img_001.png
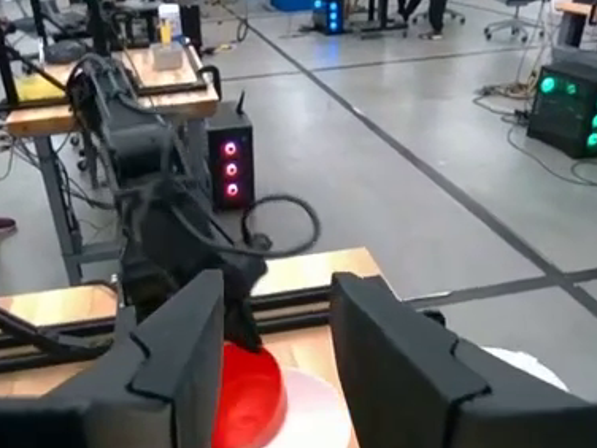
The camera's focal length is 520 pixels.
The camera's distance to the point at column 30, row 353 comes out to 73 centimetres.
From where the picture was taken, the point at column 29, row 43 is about 236 centimetres away.
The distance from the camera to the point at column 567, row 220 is 271 centimetres.
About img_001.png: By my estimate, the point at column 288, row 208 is 280 centimetres from the camera.
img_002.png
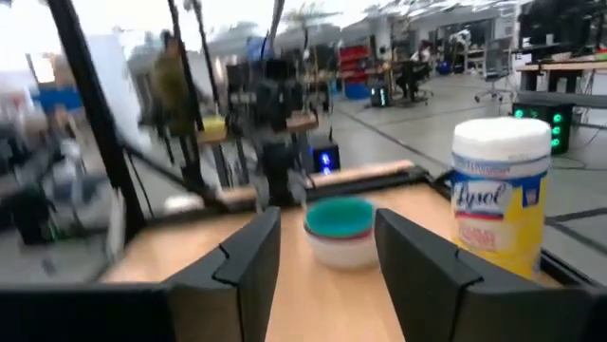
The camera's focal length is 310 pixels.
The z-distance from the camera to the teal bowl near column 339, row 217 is 55 centimetres.
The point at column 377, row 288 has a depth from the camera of 44 centimetres.
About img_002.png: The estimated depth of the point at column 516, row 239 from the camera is 37 centimetres.
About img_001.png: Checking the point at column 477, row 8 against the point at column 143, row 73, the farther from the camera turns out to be the point at column 477, row 8.
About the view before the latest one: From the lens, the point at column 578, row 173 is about 313 centimetres away.
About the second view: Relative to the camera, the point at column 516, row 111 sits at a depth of 315 centimetres.
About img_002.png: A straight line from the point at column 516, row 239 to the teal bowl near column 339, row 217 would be 27 centimetres long.
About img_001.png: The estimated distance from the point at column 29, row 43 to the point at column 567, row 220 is 280 centimetres.
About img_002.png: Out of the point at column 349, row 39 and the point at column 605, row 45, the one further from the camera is the point at column 349, row 39.
